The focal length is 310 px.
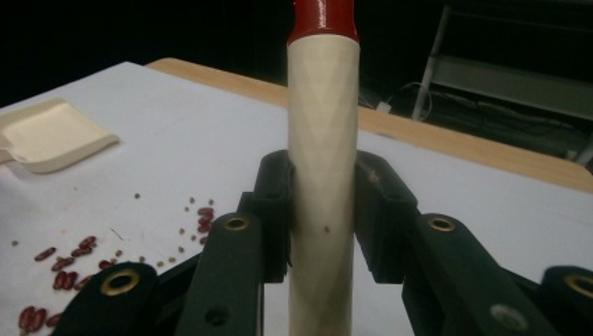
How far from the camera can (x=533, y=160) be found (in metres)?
0.40

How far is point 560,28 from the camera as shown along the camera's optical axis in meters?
1.22

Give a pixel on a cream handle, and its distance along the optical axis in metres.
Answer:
(322, 140), 0.090 metres

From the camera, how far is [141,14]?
1.13m

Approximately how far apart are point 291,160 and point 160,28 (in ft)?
4.44

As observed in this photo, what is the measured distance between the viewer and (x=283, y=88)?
0.57 m

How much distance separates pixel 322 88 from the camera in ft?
0.29

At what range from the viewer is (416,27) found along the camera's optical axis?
59.53 inches

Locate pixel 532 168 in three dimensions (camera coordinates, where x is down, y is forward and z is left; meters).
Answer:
(0.001, 0.389, -0.304)

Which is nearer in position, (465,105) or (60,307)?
(60,307)

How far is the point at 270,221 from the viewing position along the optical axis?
77mm

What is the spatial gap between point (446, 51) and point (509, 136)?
0.58m

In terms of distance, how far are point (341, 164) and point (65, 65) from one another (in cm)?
121.0

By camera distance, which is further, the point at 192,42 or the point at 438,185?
the point at 192,42

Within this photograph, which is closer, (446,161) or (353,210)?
(353,210)

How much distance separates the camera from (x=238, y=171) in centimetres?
36.0

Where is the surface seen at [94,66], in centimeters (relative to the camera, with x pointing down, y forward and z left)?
(-35.3, 105.2, 70.3)

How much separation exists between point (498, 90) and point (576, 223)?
4.661ft
